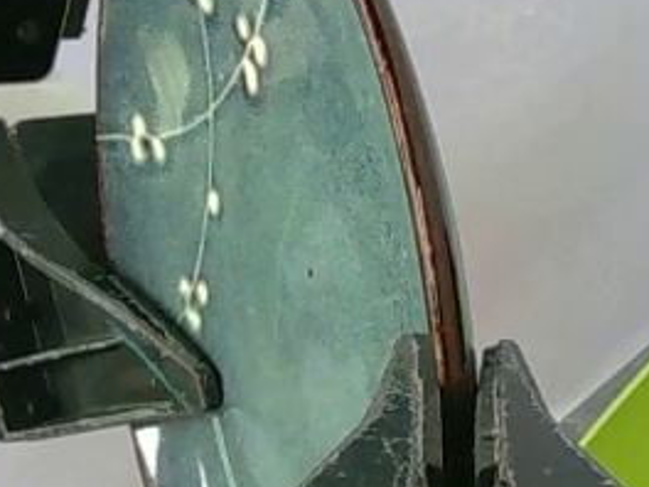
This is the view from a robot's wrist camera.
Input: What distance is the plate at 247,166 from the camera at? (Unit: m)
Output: 0.219 metres from the camera.
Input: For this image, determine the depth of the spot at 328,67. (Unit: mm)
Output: I'd estimate 174 millimetres.
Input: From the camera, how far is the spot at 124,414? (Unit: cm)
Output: 29.1 centimetres or so.
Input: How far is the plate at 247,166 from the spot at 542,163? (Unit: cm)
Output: My estimate is 68.0 centimetres.
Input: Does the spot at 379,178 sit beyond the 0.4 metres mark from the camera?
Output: no
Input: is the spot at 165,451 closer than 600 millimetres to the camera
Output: yes
